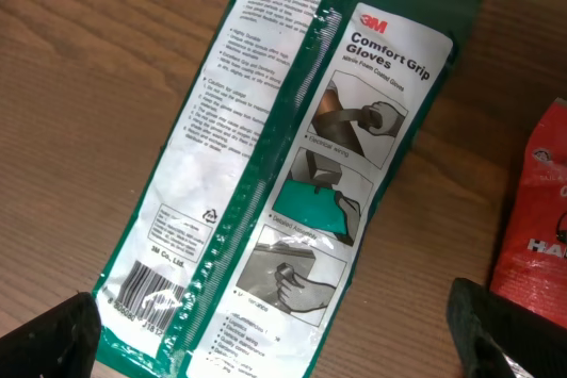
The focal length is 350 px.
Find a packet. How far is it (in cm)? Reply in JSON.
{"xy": [223, 282], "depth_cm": 19.1}
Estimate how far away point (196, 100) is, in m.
0.205
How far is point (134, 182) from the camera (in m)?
0.218
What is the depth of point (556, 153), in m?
0.167
